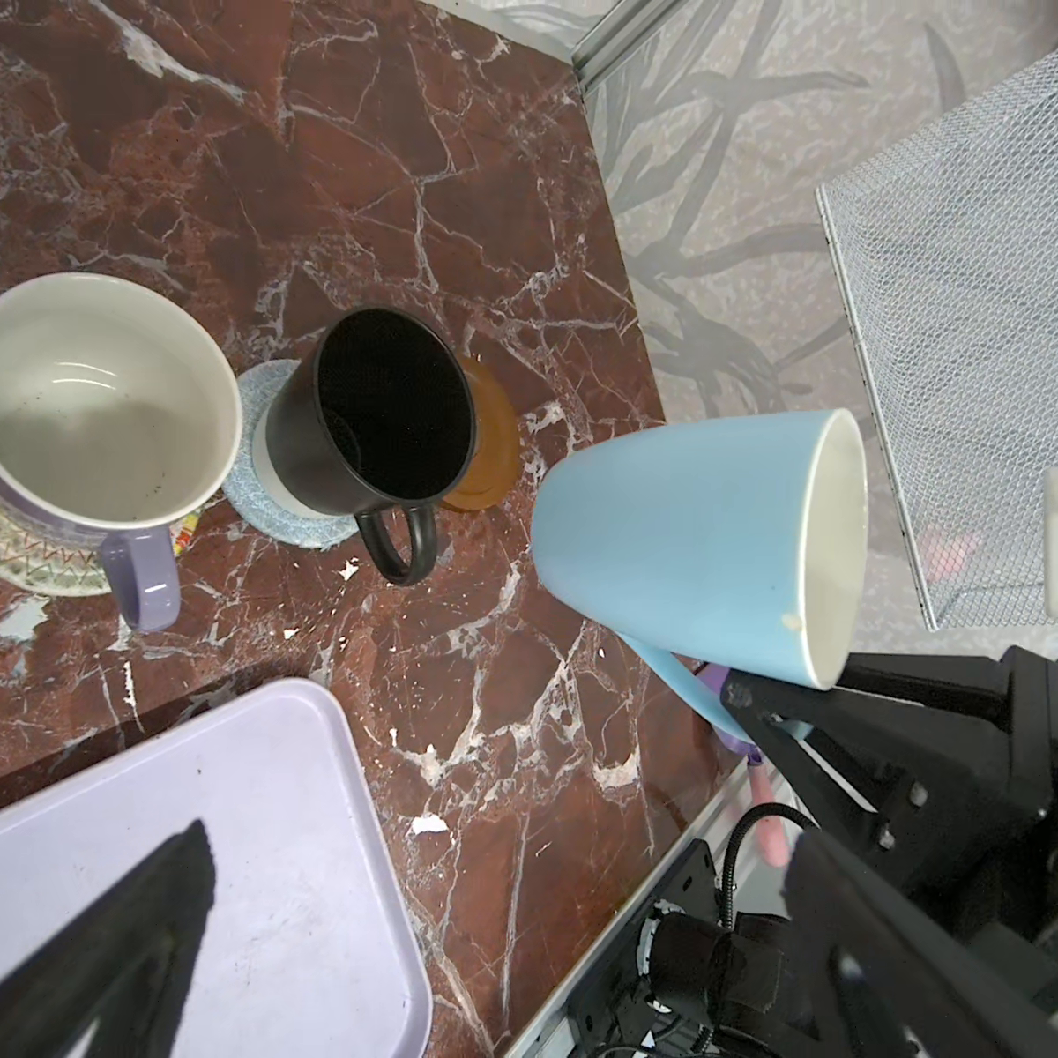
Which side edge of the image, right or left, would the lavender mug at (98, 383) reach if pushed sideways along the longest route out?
Right.

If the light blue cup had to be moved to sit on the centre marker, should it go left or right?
Left.

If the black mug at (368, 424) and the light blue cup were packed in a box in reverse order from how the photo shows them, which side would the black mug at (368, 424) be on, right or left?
Right.

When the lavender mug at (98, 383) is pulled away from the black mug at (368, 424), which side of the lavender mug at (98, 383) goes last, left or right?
Right.

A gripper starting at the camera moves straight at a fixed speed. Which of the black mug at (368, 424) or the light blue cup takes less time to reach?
The light blue cup.

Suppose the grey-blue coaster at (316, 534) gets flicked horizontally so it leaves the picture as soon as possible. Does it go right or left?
Left.

